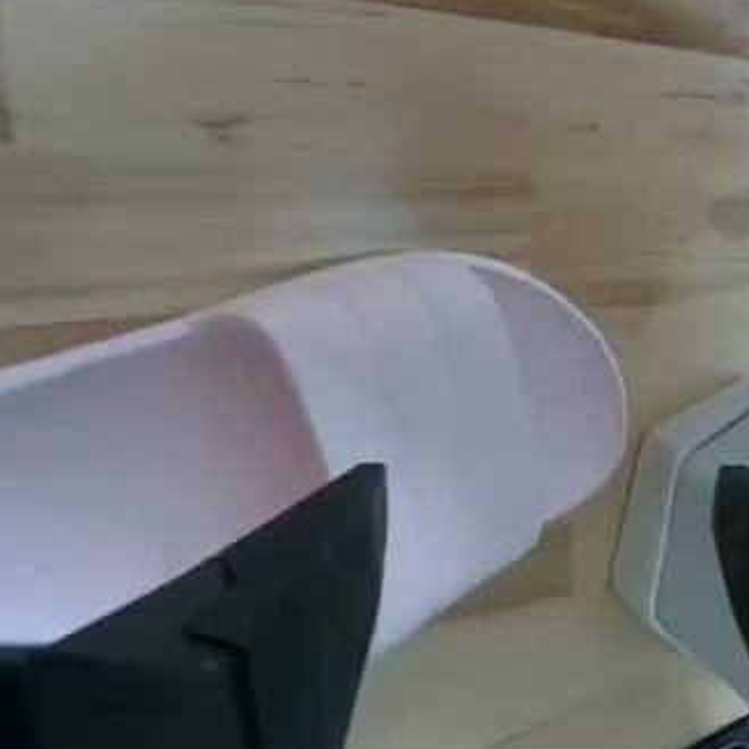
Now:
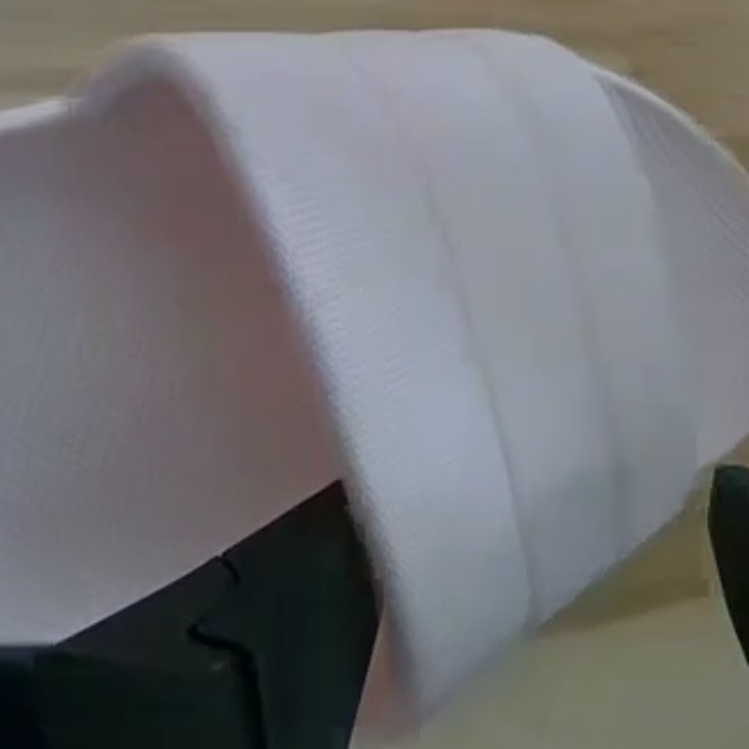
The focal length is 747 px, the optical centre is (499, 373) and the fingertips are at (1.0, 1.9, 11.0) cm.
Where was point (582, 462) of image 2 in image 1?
[459, 528]
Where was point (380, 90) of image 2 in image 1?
[368, 328]
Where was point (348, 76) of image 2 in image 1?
[351, 322]
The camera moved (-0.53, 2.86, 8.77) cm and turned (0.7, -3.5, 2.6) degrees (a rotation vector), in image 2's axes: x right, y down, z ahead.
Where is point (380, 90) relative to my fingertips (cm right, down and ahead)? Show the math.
Match in image 1: (368, 328)
Lens distortion: small
Corrected for the turn = (368, 328) rotated by (-0.7, 3.5, -2.6) degrees = (413, 342)
Parallax in y = 342 - 90 = 252 px
Pixels from centre = 342 - 373 = -31 px
Depth = (focal length * move down - pixels from centre * move ahead) / parallax = (747 * 2.86 - (-31) * 8.77) / 252 = (2136.42 - (-271.87)) / 252 = 2408.29 / 252 = 9.6 cm
Right of the camera = (x - centre x) * depth / focal length = (380 - 499) * 9.6 / 747 = -1.5 cm
Down from the camera = (y - centre y) * depth / focal length = (90 - 373) * 9.6 / 747 = -3.6 cm
Offset = (right, down, depth) - fingertips = (-1.5, -3.6, 9.6) - (1.0, 1.9, 11.0) = (-2.5, -5.5, -1.4) cm
Between the fingers? no
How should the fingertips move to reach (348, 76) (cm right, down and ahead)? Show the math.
Match in image 1: (351, 322)
Lens distortion: small
Corrected for the turn = (351, 322) rotated by (-0.7, 3.5, -2.6) degrees = (396, 337)
Parallax in y = 337 - 76 = 261 px
Pixels from centre = 337 - 373 = -36 px
Depth = (focal length * move down - pixels from centre * move ahead) / parallax = (747 * 2.86 - (-36) * 8.77) / 261 = (2136.42 - (-315.72)) / 261 = 2452.14 / 261 = 9.4 cm
Right of the camera = (x - centre x) * depth / focal length = (348 - 499) * 9.4 / 747 = -1.9 cm
Down from the camera = (y - centre y) * depth / focal length = (76 - 373) * 9.4 / 747 = -3.7 cm
Offset = (right, down, depth) - fingertips = (-1.9, -3.7, 9.4) - (1.0, 1.9, 11.0) = (-2.9, -5.6, -1.6) cm
Between the fingers? no
